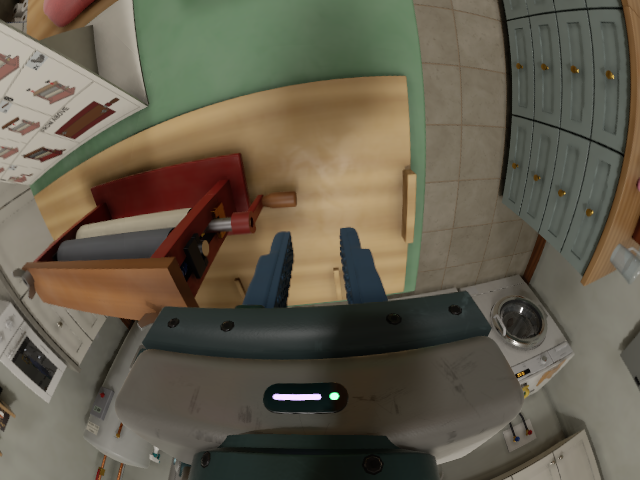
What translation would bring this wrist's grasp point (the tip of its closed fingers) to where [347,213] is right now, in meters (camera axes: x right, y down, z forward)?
(0.039, -0.037, 0.164)

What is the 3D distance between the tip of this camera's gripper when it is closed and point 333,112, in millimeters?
175

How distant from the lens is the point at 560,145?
61.3 centimetres

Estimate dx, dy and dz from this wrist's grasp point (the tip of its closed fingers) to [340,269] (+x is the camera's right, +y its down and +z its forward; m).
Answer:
(0.034, 0.043, 0.216)

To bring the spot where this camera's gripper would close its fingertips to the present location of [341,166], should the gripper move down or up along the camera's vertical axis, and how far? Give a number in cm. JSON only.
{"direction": "up", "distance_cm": 9.1}

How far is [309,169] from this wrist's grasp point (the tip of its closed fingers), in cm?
15.8

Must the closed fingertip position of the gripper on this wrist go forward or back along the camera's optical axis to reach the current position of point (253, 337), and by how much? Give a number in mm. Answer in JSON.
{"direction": "back", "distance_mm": 98}

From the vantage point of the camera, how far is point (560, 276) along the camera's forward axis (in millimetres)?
1151

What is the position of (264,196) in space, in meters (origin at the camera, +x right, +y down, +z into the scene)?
(-0.065, -0.051, 0.283)

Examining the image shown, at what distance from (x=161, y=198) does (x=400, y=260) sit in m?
0.365

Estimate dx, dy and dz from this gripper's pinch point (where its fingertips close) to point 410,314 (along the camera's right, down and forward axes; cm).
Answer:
(3.0, 2.1, -9.4)

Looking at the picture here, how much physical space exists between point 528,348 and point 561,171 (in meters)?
1.054

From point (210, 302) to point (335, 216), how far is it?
0.927 ft

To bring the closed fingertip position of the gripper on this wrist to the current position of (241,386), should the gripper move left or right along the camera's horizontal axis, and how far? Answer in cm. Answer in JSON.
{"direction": "left", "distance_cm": 1.6}

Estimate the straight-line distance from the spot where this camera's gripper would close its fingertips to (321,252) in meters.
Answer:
0.199

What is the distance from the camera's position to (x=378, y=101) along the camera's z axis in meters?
0.250

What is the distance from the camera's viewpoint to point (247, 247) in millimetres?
356

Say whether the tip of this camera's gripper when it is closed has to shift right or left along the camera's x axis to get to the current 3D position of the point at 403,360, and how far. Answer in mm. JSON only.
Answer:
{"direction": "right", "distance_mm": 23}

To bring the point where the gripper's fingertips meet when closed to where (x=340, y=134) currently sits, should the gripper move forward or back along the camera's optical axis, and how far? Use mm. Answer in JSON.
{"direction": "forward", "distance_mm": 108}

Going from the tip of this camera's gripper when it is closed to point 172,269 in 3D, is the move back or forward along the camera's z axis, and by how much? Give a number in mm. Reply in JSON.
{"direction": "back", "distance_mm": 25}
